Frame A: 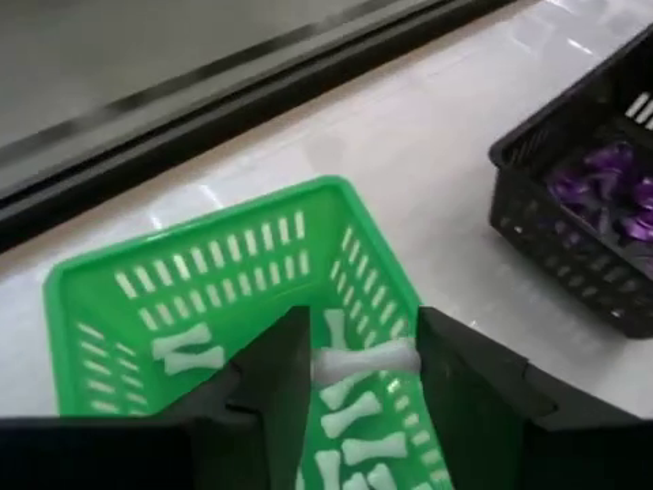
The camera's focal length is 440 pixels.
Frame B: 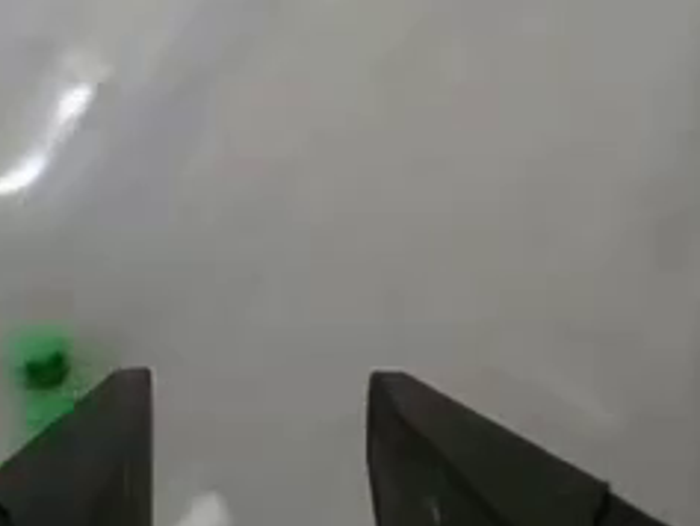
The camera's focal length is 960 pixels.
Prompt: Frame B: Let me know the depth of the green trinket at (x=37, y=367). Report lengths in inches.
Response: 7.0 inches

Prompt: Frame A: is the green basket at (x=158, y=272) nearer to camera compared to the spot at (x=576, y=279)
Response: yes

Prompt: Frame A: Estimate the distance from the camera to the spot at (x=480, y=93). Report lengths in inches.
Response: 11.3 inches

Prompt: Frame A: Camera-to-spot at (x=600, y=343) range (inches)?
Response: 7.9 inches

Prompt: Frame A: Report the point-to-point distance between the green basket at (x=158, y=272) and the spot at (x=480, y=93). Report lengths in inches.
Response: 9.2 inches

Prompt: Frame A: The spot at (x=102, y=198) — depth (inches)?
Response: 9.1 inches

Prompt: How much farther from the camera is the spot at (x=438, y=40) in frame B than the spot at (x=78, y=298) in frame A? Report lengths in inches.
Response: 2.6 inches

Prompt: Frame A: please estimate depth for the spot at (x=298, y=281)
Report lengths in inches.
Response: 7.9 inches

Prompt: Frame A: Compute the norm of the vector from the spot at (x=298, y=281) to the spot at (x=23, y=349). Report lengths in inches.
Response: 4.9 inches

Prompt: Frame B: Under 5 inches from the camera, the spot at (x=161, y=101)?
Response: no

